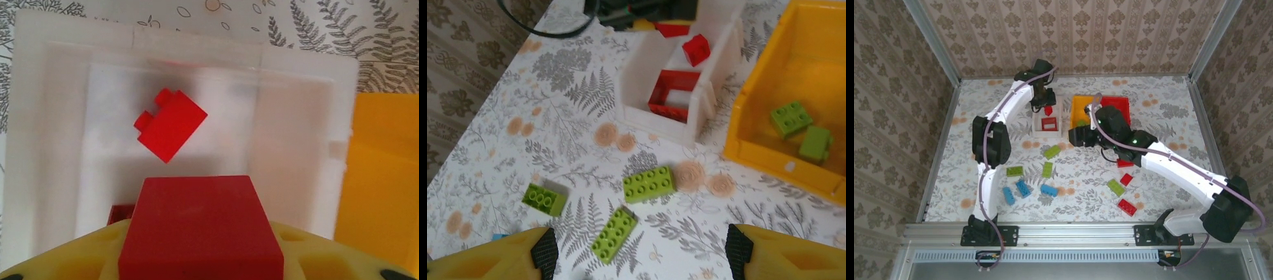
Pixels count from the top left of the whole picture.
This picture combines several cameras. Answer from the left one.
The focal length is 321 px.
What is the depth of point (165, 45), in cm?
10.8
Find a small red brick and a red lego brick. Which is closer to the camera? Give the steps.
Small red brick: at (171, 124), depth: about 15.3 cm
Red lego brick: at (201, 238), depth: about 7.1 cm
Compare the depths: 7.1 < 15.3
Closer: red lego brick
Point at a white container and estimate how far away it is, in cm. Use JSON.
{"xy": [28, 169], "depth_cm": 10.5}
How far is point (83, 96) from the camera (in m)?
0.177
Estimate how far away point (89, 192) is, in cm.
18.4
